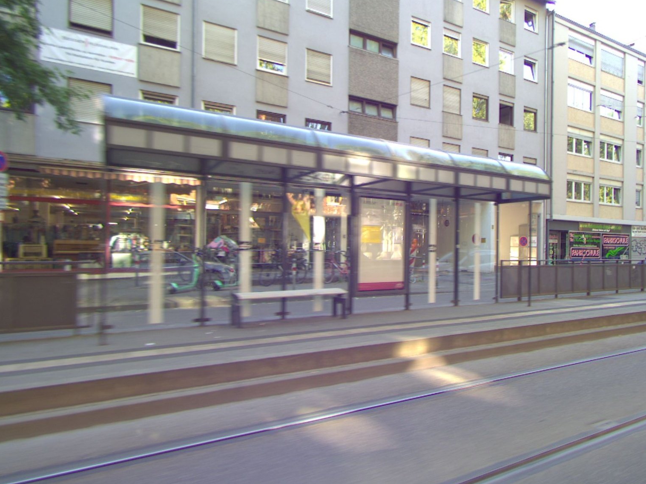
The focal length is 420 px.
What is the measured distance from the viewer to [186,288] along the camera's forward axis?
466 inches

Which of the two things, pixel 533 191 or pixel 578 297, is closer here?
pixel 533 191

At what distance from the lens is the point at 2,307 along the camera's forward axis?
554 centimetres

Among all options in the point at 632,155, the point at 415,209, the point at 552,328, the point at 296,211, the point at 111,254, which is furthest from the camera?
the point at 632,155

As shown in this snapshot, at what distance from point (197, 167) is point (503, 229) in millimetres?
23664

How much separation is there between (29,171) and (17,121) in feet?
5.41

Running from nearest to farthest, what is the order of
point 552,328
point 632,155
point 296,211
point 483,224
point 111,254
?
point 552,328, point 111,254, point 296,211, point 483,224, point 632,155

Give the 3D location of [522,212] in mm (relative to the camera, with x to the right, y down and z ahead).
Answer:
(12200, -1722, 24787)

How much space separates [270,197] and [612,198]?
24.9m

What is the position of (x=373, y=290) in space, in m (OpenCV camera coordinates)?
(0.97, 0.89, 7.94)

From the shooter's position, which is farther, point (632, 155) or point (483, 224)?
point (632, 155)

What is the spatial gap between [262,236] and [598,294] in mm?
12875

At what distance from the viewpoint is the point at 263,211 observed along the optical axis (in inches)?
735

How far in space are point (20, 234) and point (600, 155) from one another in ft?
102

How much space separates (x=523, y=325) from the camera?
625 centimetres

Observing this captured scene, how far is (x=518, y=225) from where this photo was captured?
24.8 meters

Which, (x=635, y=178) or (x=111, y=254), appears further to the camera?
(x=635, y=178)

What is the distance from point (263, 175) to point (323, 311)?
8.23ft

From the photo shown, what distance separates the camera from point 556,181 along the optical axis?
951 inches

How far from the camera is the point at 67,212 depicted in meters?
35.1

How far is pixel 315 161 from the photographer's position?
19.2 ft

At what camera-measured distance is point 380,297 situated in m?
11.1

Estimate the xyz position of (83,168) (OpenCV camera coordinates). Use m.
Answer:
(-6.80, -2.02, 12.56)
